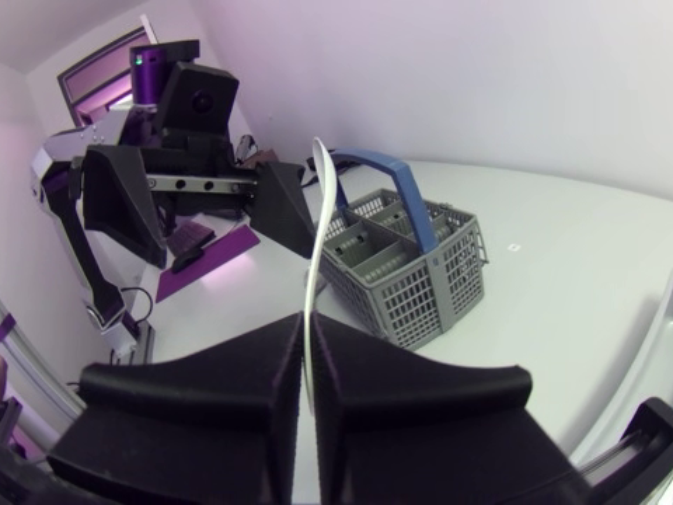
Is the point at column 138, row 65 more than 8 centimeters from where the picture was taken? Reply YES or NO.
YES
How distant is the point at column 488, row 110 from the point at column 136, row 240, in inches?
29
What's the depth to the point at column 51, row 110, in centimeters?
178
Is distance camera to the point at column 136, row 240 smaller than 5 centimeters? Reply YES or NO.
NO
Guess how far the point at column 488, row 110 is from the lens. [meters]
0.63
